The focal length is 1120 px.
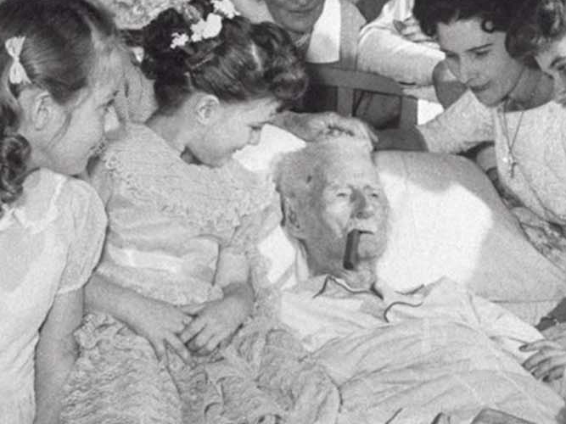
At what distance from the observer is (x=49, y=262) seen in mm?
1969

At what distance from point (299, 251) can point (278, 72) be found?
0.42m

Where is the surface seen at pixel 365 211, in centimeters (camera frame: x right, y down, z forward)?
(19, 0, 252)

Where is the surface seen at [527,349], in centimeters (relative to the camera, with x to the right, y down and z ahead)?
(52, 29, 237)

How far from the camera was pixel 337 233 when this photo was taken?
2526 mm

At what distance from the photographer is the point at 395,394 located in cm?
221

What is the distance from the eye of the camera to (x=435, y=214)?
2.60 m

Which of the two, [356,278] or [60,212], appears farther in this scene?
[356,278]

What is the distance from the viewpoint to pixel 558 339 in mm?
2440

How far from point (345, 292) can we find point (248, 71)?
54 centimetres

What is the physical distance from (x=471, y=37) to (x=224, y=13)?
0.62m

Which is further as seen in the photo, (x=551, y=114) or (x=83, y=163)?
(x=551, y=114)

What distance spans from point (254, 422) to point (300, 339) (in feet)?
1.01

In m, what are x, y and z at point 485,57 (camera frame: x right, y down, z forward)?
(0.48, -0.37, 2.61)

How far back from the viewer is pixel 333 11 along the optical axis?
2.60 meters

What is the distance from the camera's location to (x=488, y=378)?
7.24 ft

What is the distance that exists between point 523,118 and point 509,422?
82 cm

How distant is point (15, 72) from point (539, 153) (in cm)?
128

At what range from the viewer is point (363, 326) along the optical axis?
242 cm

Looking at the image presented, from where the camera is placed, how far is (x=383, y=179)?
260cm
